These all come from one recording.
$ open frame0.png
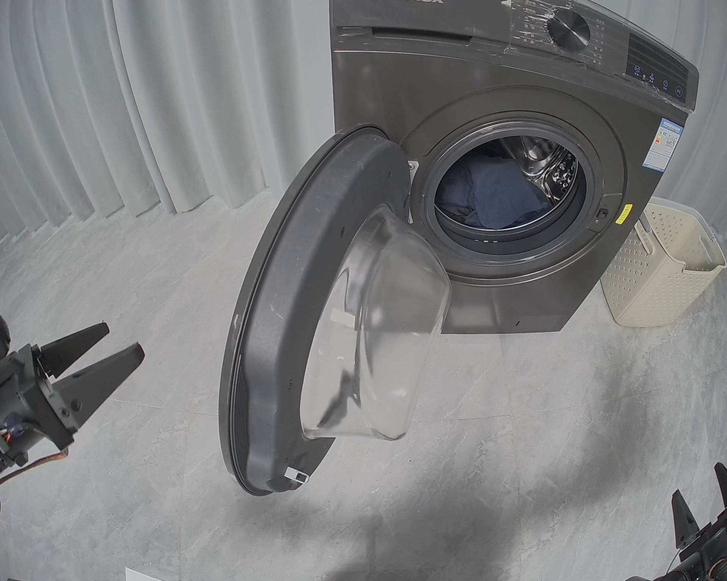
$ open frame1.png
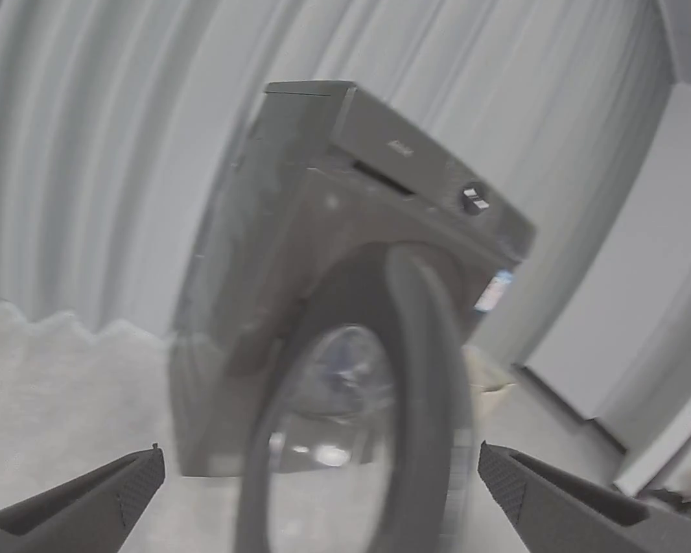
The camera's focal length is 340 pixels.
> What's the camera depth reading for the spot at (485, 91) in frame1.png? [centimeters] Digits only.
112.8
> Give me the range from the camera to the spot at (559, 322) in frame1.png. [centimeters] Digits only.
244.9
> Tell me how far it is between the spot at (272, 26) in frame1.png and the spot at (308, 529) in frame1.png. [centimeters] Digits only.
122.8
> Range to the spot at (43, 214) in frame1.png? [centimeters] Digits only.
63.8
